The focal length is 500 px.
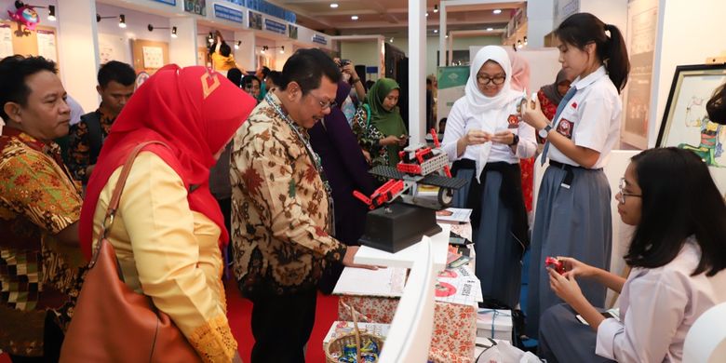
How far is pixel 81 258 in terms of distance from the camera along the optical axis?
158cm

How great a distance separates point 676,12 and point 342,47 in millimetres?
16595

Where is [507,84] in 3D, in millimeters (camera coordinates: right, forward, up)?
(770, 2652, 517)

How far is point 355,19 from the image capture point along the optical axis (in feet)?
50.7

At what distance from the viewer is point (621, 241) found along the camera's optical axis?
3.00 metres

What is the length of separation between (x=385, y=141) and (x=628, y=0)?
82.7 inches

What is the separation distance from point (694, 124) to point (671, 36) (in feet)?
1.55

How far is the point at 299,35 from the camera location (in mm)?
12188

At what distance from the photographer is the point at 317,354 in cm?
276

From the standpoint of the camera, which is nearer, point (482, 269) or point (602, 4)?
point (482, 269)

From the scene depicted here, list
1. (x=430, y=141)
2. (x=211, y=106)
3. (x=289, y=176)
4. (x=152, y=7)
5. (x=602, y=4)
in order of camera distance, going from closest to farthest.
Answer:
(x=211, y=106), (x=289, y=176), (x=602, y=4), (x=430, y=141), (x=152, y=7)

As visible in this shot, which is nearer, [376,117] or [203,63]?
[376,117]

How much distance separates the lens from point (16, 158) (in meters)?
1.42

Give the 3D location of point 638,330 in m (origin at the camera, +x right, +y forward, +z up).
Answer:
(0.79, 1.44, -0.43)

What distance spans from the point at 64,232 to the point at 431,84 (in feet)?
18.0

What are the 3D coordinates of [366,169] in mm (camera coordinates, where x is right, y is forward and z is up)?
(22, 3434, 80)

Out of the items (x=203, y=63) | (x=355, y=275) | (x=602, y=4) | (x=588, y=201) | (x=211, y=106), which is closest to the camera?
(x=211, y=106)

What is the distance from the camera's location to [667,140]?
2.52 meters

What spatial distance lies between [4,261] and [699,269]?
6.66 feet

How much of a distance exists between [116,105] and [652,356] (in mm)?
2544

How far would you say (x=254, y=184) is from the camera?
60.7 inches

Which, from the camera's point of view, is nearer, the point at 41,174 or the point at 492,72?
the point at 41,174

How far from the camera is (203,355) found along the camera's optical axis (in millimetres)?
1061
